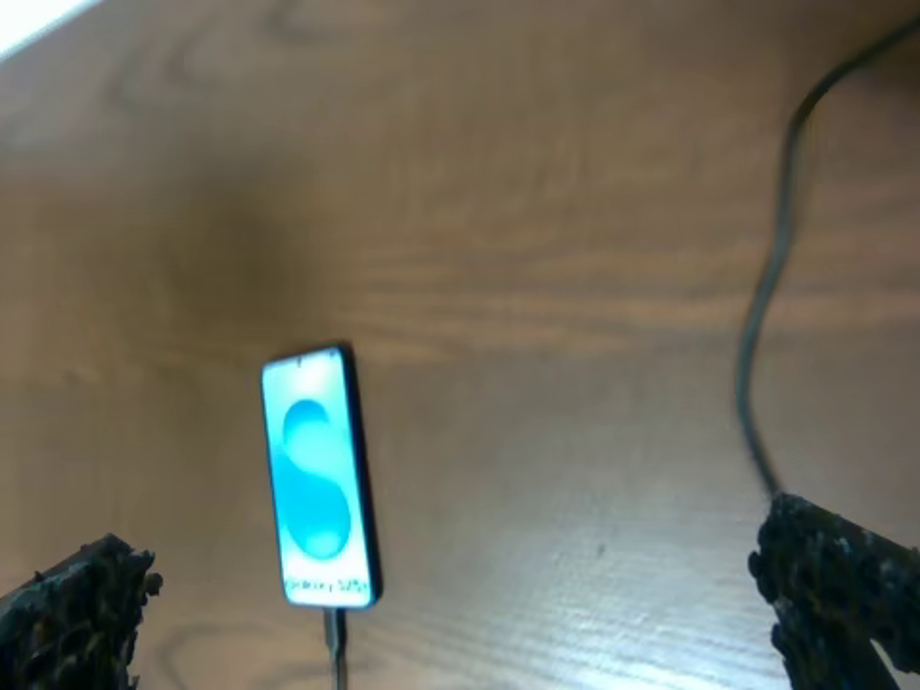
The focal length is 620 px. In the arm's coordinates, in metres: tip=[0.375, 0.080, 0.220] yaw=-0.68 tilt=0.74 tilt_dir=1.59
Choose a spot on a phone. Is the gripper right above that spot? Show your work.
Phone: pixel (311, 409)
Spot straight below the gripper: (675, 466)
Error right in the image ~ -0.218 m
Error up in the image ~ 0.026 m
Image right, in the arm's axes = (cos(yaw), sin(yaw)) = (cos(-0.68), sin(-0.68)) = (0.778, -0.629)
Image up, in the arm's axes = (-sin(yaw), cos(yaw)) = (0.629, 0.778)
Move = error right * image right + error up * image up = -0.218 * (0.778, -0.629) + 0.026 * (0.629, 0.778) = (-0.153, 0.157) m
New position = tip + move = (0.375, 0.080) + (-0.153, 0.157) = (0.222, 0.237) m
Length of the move = sqrt((-0.153)**2 + 0.157**2) = 0.219 m
Lined up (within 0.02 m)? 0.219 >= 0.02, so no
